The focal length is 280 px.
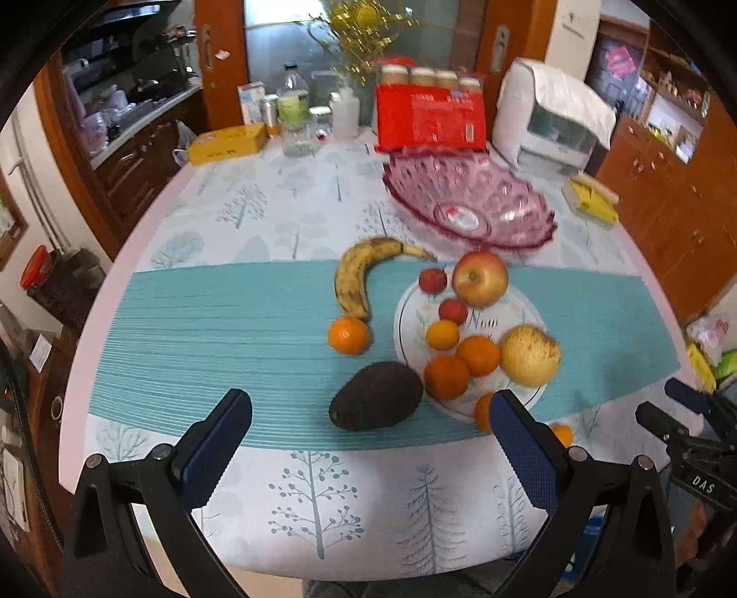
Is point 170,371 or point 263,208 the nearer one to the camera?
point 170,371

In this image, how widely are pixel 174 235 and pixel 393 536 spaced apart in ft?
1.664

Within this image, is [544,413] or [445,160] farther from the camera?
[445,160]

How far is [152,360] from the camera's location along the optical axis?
26.3 centimetres

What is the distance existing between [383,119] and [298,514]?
64.4 cm

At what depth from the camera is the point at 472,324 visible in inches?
12.43

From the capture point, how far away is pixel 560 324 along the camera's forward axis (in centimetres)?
32.4

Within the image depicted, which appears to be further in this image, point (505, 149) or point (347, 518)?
point (505, 149)

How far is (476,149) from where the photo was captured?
60.0 centimetres

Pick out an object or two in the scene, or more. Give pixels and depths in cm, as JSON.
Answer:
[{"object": "dark avocado", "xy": [376, 396], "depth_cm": 21.6}, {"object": "banana", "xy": [357, 276], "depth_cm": 31.1}]

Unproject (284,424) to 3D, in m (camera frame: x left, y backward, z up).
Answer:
(0.077, -0.243, -0.106)

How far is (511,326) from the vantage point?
1.042 feet

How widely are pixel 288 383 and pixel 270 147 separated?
55.7 centimetres

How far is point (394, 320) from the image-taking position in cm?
31.3

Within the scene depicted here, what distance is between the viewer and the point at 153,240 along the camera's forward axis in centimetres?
37.3

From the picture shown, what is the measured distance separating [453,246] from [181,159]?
69.84 inches

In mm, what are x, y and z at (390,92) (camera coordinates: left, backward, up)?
(-47, -439, 436)

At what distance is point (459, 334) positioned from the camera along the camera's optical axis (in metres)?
0.281
